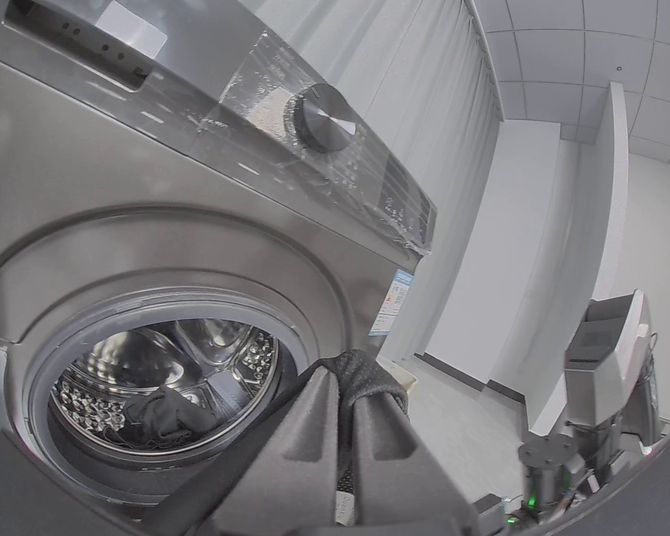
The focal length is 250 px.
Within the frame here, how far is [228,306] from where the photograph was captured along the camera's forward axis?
0.669ft

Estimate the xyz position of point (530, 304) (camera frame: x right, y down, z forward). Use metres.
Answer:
(1.883, 0.406, 2.015)

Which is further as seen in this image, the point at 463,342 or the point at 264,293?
the point at 463,342

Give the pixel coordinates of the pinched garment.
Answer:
(358,375)

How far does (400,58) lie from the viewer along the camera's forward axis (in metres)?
0.908

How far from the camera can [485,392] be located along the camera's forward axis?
2048 mm

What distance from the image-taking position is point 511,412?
1.683 m

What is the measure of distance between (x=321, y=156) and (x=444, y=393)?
7.085 ft

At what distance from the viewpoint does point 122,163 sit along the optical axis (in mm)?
113

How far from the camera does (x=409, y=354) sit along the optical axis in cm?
236.5

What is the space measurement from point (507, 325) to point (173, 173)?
266.9 cm

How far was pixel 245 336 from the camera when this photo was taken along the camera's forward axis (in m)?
0.606

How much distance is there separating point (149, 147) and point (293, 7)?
0.857m

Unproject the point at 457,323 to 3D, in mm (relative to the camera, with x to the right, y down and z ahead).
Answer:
(1218, 580, 2326)

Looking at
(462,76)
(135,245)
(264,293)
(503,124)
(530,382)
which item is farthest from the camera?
(503,124)

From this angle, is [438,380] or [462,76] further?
[438,380]

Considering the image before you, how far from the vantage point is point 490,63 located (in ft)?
5.237

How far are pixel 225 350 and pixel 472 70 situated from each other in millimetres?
2429
